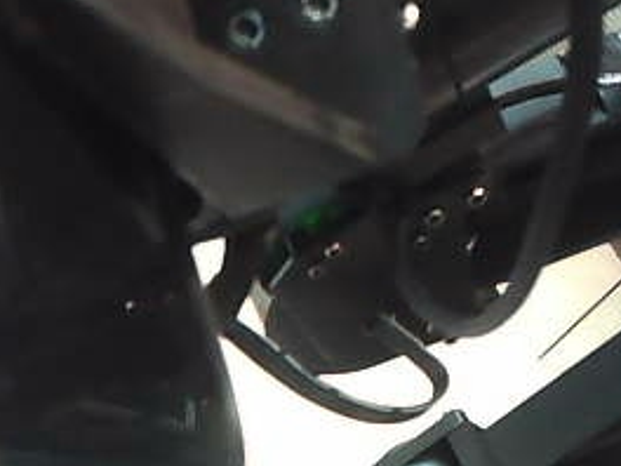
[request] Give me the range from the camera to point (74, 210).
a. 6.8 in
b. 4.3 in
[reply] b. 4.3 in
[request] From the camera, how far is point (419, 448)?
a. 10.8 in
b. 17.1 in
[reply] b. 17.1 in
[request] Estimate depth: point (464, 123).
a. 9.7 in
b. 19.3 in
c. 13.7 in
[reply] a. 9.7 in
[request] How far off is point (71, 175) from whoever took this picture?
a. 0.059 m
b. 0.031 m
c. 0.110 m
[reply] c. 0.110 m
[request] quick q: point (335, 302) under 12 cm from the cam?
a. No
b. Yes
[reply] a. No
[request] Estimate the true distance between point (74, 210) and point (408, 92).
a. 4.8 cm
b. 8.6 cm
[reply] a. 4.8 cm
